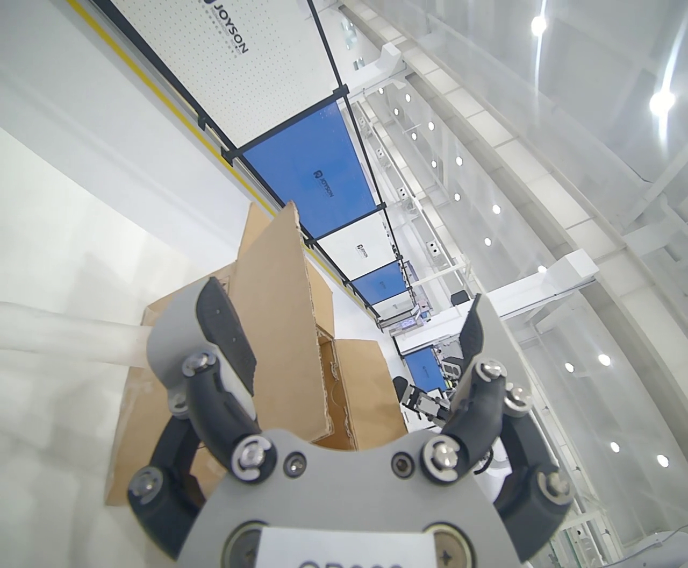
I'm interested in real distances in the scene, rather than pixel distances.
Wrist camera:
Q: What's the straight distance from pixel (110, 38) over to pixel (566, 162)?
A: The segment joining pixel (110, 38) and pixel (566, 162) has a length of 8.27m.
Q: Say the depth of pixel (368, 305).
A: The camera sees pixel (368, 305) at a depth of 5.39m.
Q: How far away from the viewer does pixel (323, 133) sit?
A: Pixel (323, 133) lies at roughly 2.25m from the camera.
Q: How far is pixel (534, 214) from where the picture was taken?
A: Measured from the camera, pixel (534, 214) is 6.79m away.
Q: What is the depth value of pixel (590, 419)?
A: Looking through the camera, pixel (590, 419) is about 6.68m away.
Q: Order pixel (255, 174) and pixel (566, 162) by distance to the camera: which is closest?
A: In the depth comparison of pixel (255, 174) and pixel (566, 162), the closer one is pixel (255, 174).
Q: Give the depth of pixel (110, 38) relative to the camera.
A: The camera sees pixel (110, 38) at a depth of 1.29m.
